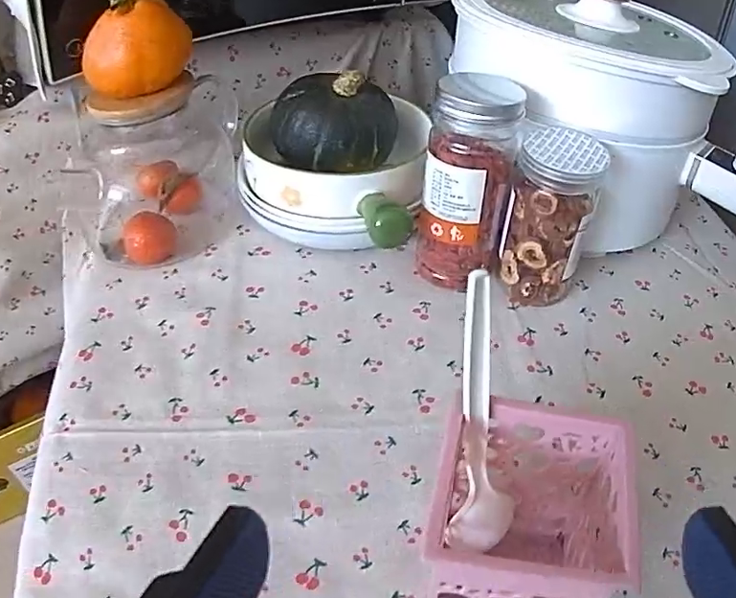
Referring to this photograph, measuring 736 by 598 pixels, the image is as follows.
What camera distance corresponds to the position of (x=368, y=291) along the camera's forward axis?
0.42 metres

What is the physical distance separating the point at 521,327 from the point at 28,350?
1.610ft

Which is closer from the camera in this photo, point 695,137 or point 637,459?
point 637,459

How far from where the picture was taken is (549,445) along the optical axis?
0.23m

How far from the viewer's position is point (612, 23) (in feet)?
1.29

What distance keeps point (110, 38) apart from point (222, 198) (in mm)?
187

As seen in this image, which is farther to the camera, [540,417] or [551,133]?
[551,133]

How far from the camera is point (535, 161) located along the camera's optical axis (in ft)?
1.14

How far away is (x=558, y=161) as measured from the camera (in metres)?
0.34

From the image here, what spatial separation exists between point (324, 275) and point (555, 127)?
0.638 feet

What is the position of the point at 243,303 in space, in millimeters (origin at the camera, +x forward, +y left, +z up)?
(412, 88, -2)

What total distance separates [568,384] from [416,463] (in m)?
0.12

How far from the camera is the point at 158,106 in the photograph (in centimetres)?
38.2

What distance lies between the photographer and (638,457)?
1.055 ft

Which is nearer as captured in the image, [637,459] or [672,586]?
[672,586]

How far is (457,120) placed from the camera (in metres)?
0.34

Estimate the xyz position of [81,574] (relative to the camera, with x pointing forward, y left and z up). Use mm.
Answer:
(262, 159, -138)
